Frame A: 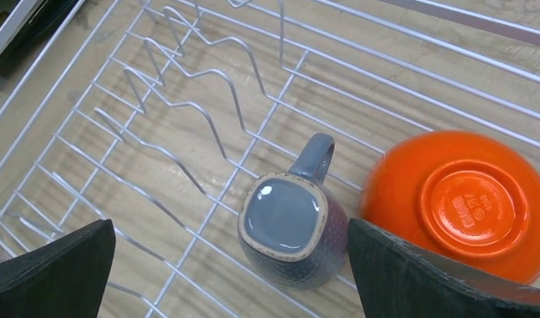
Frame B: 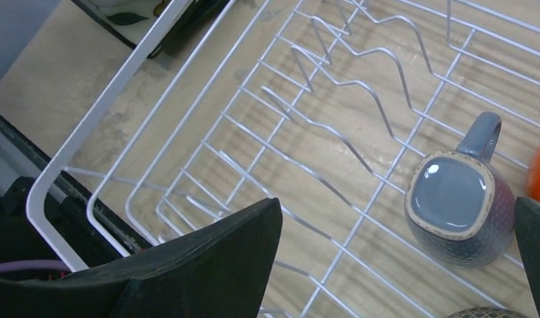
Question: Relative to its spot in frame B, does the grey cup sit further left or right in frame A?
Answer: left

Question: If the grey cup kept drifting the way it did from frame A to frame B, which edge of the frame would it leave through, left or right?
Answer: right

